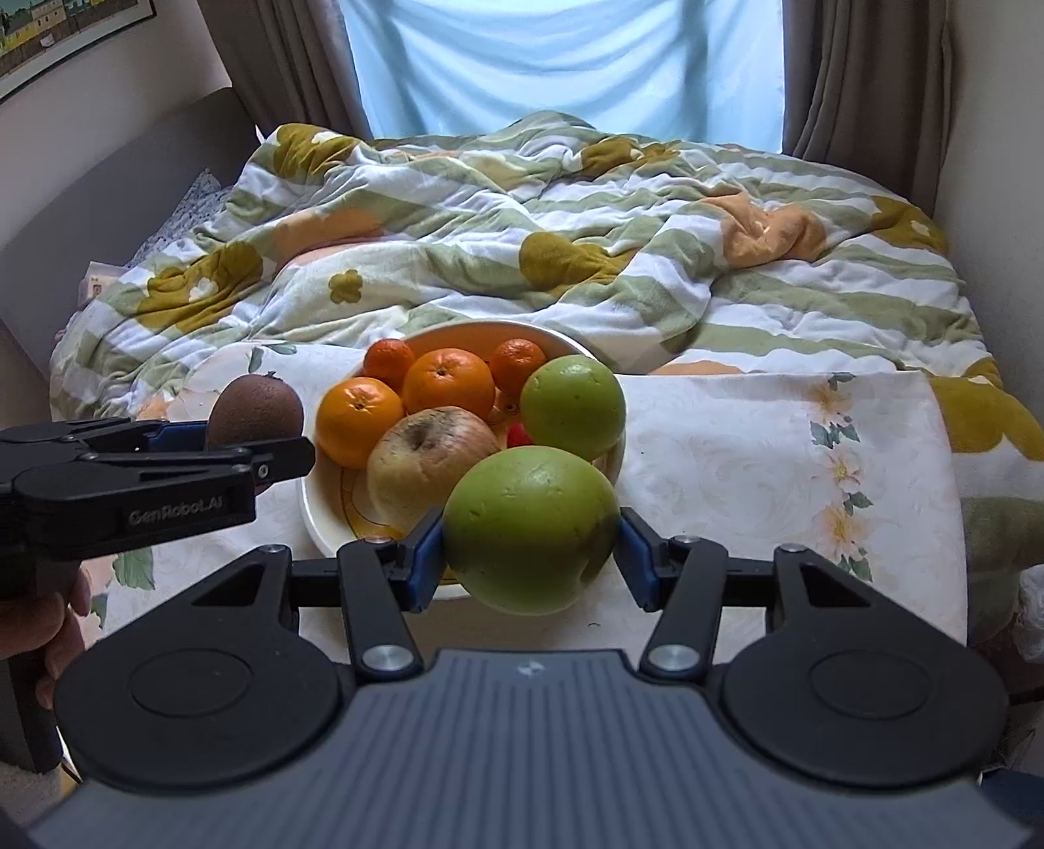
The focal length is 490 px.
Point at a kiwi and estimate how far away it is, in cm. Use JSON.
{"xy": [255, 408], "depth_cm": 19.0}
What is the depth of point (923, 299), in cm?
54.7
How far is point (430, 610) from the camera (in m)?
0.237
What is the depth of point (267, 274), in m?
0.885
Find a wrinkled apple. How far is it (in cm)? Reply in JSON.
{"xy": [418, 461], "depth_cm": 22.2}
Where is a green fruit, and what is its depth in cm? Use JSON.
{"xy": [530, 520], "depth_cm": 11.2}
